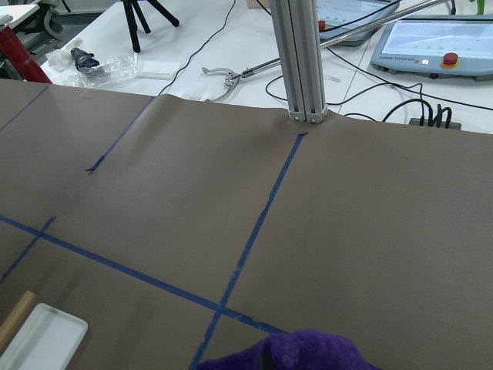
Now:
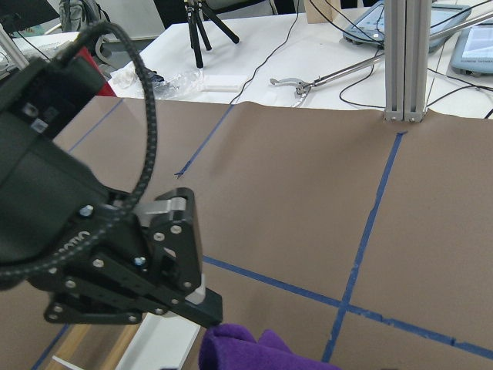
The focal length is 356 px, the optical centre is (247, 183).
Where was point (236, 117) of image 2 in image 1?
[155, 111]
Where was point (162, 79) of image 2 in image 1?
[96, 64]
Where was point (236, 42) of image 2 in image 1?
[176, 25]
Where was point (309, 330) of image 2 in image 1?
[184, 332]
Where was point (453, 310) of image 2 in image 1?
[314, 313]
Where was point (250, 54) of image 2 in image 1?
[188, 39]
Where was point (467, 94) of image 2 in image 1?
[381, 91]
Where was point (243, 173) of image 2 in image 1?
[152, 171]
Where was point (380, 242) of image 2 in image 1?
[263, 245]
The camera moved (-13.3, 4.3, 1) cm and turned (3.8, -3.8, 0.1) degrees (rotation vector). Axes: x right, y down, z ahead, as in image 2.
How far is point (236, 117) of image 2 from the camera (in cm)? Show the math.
Match in image 1: (155, 111)
Lens distortion: small
Without the rotation = (155, 111) rotated by (-3.8, 3.8, -0.1) degrees = (181, 136)
Parallax in x = 181 - 236 = -55 px
Pixels from centre = 181 - 247 = -66 px
Depth = (focal length * move right - pixels from centre * move ahead) / parallax = (356 * (-13.3) - (-66) * 1) / (-55) = (-4734.8 - (-66)) / (-55) = -4668.8 / (-55) = 84.9 cm
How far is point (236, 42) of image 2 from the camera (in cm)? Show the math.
Match in image 1: (176, 25)
Lens distortion: small
Without the rotation = (176, 25) rotated by (-3.8, 3.8, -0.1) degrees = (202, 54)
Parallax in x = 202 - 236 = -34 px
Pixels from centre = 202 - 247 = -45 px
Depth = (focal length * move right - pixels from centre * move ahead) / parallax = (356 * (-13.3) - (-45) * 1) / (-34) = (-4734.8 - (-45)) / (-34) = -4689.8 / (-34) = 137.9 cm
